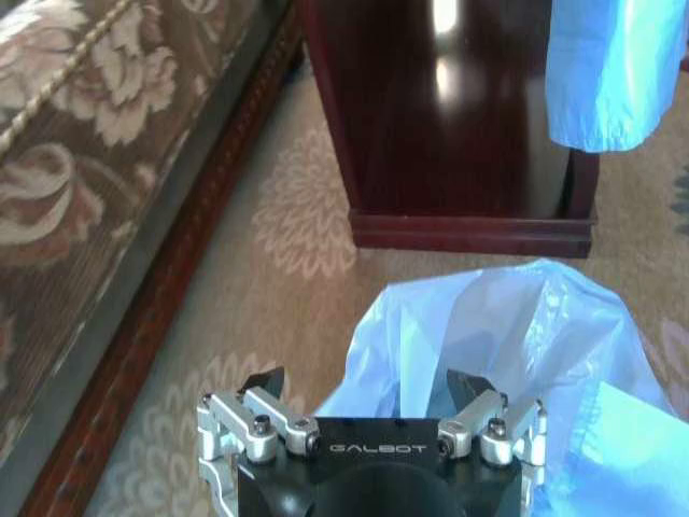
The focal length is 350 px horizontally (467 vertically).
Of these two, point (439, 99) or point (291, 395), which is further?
point (291, 395)

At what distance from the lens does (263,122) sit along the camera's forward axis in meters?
1.00

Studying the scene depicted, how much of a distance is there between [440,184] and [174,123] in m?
0.48

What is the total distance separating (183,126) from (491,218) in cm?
57.5

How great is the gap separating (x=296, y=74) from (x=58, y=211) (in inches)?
35.62

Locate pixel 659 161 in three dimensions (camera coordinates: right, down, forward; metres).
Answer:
(0.611, -0.148, 0.686)

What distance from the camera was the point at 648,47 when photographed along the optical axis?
11.35 inches

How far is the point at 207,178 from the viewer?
31.59 inches

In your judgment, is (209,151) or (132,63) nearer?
(132,63)

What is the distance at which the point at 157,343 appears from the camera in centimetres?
67.5

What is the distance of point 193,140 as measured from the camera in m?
0.77

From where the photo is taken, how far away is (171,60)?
61.4 centimetres

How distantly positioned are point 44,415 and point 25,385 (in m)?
0.12

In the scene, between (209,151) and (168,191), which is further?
(209,151)

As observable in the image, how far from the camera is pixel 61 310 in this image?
1.480 ft

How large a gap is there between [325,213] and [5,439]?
61.3 centimetres

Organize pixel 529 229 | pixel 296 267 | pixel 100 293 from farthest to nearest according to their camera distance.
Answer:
pixel 296 267 → pixel 529 229 → pixel 100 293

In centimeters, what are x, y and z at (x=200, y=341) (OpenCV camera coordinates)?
(-32.7, 13.2, 76.6)

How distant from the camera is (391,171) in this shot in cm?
64.7

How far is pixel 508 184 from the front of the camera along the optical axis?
0.61 metres

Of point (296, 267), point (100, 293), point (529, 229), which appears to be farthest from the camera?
point (296, 267)

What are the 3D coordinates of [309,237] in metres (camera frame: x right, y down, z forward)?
(-0.095, -0.043, 0.832)

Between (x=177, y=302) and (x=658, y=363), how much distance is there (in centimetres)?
83.7
